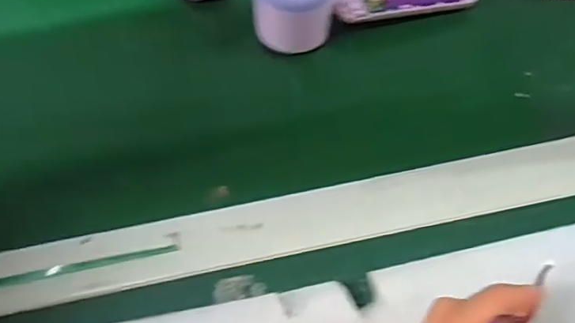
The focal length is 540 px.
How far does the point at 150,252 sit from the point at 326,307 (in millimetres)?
124

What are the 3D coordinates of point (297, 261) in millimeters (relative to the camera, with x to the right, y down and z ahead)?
(7, 64, 348)

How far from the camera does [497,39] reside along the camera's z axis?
467 millimetres

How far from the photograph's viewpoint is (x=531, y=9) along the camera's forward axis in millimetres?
446

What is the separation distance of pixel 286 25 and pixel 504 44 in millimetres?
202

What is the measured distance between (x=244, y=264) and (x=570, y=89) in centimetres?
31.3

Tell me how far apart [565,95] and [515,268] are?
0.20 m

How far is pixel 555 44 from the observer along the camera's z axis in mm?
442

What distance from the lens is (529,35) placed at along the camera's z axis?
451 mm

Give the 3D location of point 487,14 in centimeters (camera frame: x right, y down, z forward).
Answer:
(17.7, -13.0, 46.4)

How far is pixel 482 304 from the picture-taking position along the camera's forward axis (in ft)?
0.74

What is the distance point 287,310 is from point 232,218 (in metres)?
0.07

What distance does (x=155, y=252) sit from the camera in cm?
36.1

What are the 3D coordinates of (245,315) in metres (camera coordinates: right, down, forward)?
(-0.024, 0.091, 0.321)

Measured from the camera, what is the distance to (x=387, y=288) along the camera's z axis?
1.052 ft

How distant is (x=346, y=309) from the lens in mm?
313

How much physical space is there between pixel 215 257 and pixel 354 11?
8.10 inches

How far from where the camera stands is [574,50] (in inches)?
17.12
